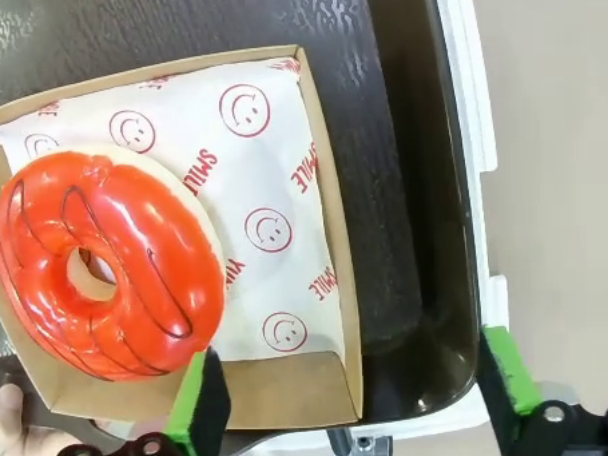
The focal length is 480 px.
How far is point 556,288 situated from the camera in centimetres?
42.1

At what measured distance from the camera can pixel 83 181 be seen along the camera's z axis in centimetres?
14.0

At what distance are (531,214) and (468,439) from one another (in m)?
0.28

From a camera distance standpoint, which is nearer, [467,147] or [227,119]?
[227,119]

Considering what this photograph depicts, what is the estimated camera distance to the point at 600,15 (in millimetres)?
321

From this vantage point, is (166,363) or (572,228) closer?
(166,363)

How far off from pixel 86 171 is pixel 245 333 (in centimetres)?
8.5

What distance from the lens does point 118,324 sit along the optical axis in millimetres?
160

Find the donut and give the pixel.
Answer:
(110, 266)

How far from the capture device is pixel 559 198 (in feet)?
1.27

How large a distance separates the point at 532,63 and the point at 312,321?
298 mm

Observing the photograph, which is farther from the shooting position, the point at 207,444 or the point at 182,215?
the point at 182,215

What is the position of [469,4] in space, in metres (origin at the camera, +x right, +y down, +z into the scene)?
(0.126, -0.168, 0.325)

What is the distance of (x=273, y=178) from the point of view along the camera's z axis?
15.8 cm

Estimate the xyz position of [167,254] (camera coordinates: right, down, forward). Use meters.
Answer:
(-0.041, 0.008, 0.143)

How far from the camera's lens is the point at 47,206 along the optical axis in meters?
0.15

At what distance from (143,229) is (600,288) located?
44.5 centimetres

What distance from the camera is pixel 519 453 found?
0.08 m
